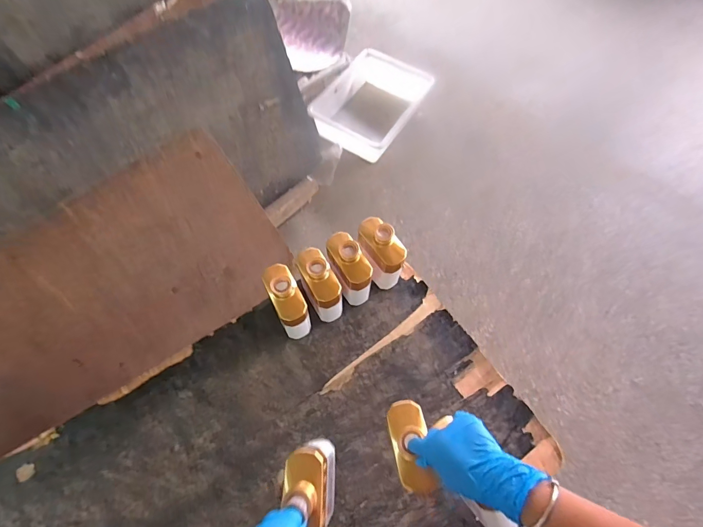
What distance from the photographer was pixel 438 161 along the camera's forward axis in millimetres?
1620

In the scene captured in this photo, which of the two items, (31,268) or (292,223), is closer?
(31,268)

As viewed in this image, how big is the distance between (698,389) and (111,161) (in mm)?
1955

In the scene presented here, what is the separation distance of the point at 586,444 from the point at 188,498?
1.138 meters

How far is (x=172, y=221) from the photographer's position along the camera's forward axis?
1.079 meters

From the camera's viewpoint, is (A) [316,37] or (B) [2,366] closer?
(B) [2,366]

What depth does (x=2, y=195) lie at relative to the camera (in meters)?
0.852

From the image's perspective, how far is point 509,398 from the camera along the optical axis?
720mm

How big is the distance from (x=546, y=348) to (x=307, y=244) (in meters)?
0.950

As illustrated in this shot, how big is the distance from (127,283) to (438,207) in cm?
113.4

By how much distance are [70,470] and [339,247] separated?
2.110 ft

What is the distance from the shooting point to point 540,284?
1.341 metres

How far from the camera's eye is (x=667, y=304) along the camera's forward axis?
1401 mm

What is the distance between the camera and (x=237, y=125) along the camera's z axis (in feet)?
3.806

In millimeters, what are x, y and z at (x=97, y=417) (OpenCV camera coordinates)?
(-492, 298, 693)

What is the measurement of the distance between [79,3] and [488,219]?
4.753ft

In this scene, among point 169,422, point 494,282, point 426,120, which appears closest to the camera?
point 169,422

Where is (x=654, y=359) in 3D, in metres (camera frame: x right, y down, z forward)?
(1.053, 0.334, 1.256)

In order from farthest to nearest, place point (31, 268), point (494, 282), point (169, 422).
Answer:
1. point (494, 282)
2. point (31, 268)
3. point (169, 422)

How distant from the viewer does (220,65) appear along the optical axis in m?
1.055

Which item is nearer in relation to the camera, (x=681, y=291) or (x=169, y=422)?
(x=169, y=422)

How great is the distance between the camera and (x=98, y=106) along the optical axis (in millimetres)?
902

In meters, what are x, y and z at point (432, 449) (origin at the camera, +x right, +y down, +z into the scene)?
(0.101, 0.230, 0.445)
